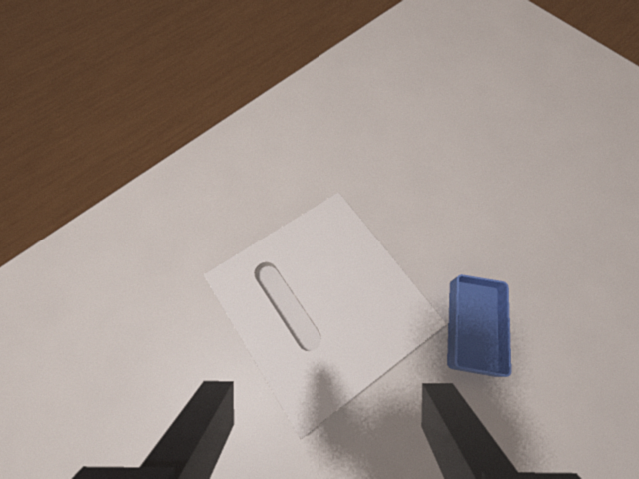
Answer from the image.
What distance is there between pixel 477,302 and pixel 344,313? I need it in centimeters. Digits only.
12
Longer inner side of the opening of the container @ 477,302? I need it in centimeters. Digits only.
7
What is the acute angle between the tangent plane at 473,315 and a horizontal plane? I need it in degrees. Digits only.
0
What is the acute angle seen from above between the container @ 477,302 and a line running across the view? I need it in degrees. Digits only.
80
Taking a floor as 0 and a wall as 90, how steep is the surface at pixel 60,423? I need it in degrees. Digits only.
0
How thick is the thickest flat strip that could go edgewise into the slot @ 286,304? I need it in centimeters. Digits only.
2
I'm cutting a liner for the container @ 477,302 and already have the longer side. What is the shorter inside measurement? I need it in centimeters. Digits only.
4
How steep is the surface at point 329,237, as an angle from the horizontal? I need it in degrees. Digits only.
0
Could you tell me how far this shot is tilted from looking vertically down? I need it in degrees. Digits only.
22
